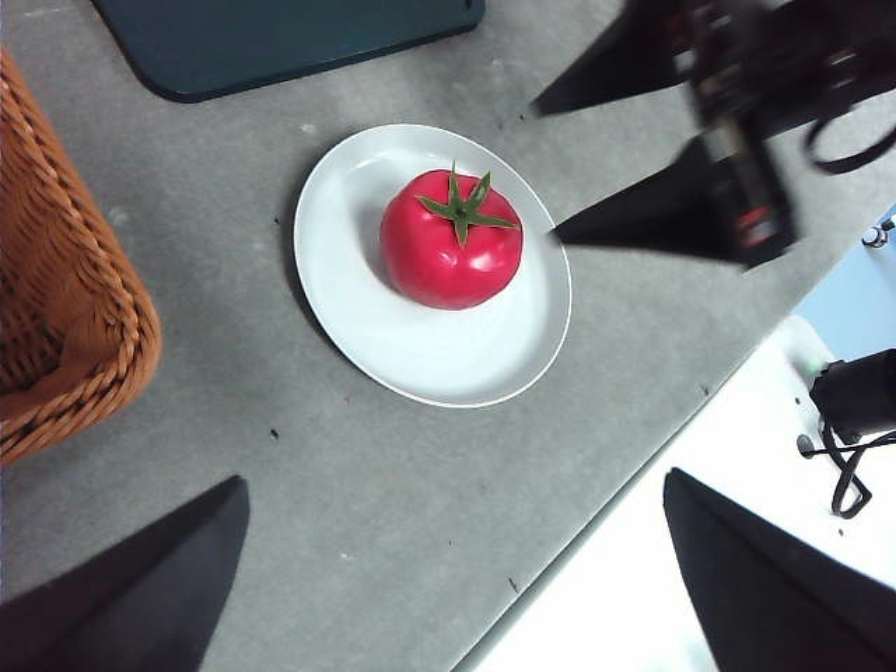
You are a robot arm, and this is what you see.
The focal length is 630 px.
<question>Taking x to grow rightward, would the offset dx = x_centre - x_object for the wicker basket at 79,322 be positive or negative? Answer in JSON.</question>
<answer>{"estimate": "positive"}</answer>
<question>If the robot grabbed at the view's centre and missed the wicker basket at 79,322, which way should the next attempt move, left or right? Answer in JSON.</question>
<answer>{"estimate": "left"}</answer>
